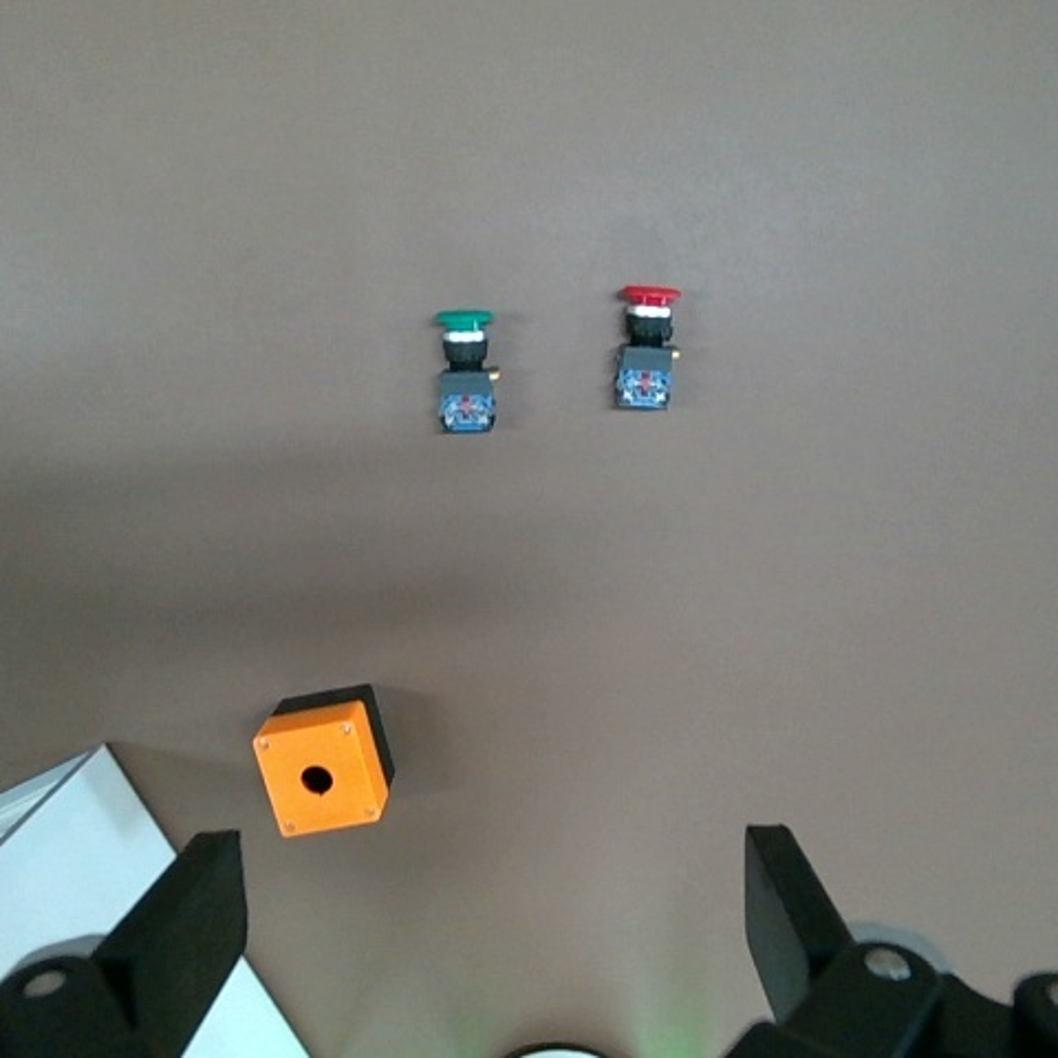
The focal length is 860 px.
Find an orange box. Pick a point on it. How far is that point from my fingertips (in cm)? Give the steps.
Where the fingertips would meet: pixel (495, 842), depth ≈ 16.4 cm
Orange box: pixel (322, 750), depth ≈ 58.4 cm
Ahead = object depth − fingertip depth = 58.4 − 16.4 = 42.0 cm
Right of the fingertips ≈ -14.6 cm
Down from the fingertips ≈ 9.0 cm
Total distance = √(ahead² + right² + down²) = √(42.0² + (-14.6)² + 9.0²) = 45.4 cm
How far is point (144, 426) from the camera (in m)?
0.59
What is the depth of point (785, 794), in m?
0.66
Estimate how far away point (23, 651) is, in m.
0.63
